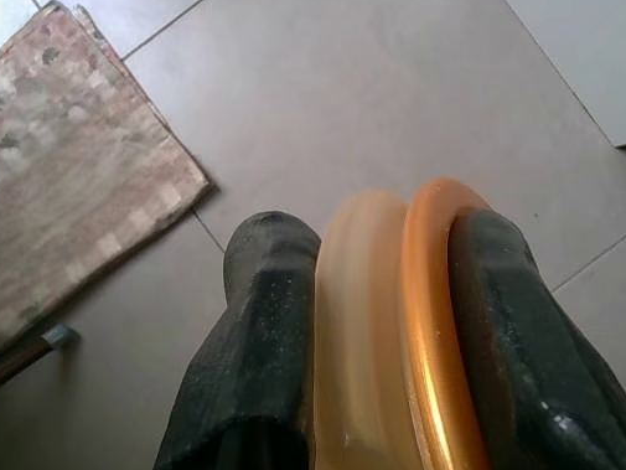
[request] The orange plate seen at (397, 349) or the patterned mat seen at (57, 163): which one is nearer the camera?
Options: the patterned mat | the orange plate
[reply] the orange plate
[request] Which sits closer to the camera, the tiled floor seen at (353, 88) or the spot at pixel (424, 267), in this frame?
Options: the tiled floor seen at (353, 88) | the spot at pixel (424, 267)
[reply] the spot at pixel (424, 267)
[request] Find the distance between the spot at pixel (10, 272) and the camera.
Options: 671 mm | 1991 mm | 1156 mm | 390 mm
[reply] 671 mm
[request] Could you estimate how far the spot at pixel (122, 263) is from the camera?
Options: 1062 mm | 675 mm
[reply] 675 mm
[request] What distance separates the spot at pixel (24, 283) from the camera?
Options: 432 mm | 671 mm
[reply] 671 mm
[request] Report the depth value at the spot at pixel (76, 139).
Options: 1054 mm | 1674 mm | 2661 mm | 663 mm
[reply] 663 mm
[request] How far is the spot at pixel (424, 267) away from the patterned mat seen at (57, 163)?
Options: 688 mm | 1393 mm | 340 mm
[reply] 688 mm
